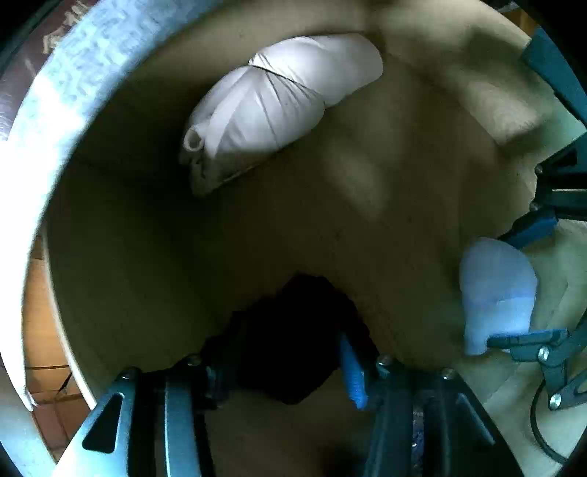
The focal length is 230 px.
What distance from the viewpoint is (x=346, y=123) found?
0.602 ft

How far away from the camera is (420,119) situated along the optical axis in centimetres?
15.9

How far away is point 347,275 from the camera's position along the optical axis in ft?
0.569

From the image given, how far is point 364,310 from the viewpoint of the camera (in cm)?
16.7

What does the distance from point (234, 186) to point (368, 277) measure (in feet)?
0.495

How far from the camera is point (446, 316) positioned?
14.3 centimetres

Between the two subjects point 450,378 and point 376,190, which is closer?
point 450,378

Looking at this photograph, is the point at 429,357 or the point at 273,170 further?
the point at 273,170

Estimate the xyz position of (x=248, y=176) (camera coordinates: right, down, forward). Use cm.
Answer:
(-4.1, -7.3, 21.2)

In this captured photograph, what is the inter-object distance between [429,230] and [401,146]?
7.7 centimetres

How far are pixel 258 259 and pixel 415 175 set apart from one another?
0.154 metres

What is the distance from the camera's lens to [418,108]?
0.525 ft

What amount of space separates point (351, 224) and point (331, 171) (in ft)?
0.166

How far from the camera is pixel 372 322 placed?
164 mm

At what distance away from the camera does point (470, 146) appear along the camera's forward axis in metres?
0.142

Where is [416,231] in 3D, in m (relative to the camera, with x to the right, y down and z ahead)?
(0.100, -0.016, 0.159)

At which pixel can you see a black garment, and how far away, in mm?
(294, 330), 172 mm

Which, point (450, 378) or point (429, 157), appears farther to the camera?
point (429, 157)
